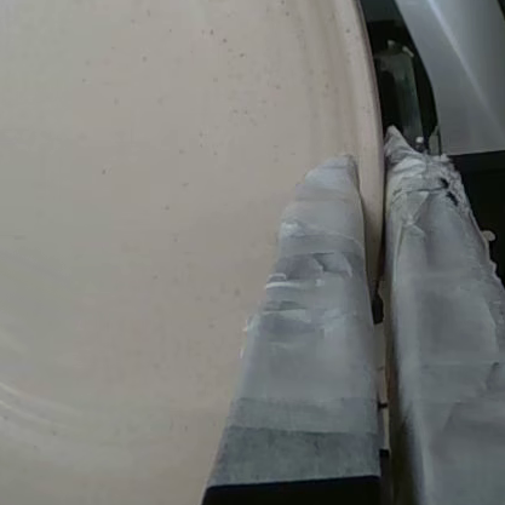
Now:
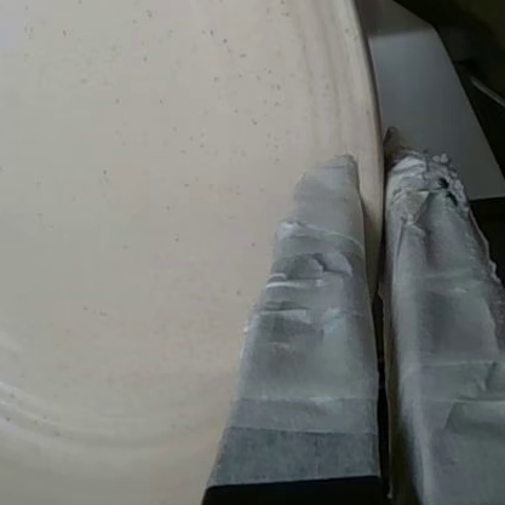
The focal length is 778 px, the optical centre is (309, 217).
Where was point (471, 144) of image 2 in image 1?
[499, 30]
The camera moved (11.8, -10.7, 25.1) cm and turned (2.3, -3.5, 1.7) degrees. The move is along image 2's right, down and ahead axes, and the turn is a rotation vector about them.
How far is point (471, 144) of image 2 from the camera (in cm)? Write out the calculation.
In image 1: (499, 30)
Lens distortion: small
Without the rotation = (499, 30) rotated by (-2.3, 3.5, -1.7) degrees = (543, 54)
Shift in y = 54 - 144 = -90 px
Pixels from centre = 54 - 217 = -163 px
Depth = (focal length · move down - pixels from centre · move ahead) / shift = (778 · (-10.7) - (-163) · 25.1) / (-90) = (-8324.6 - (-4091.3)) / (-90) = -4233.3 / (-90) = 47.0 cm
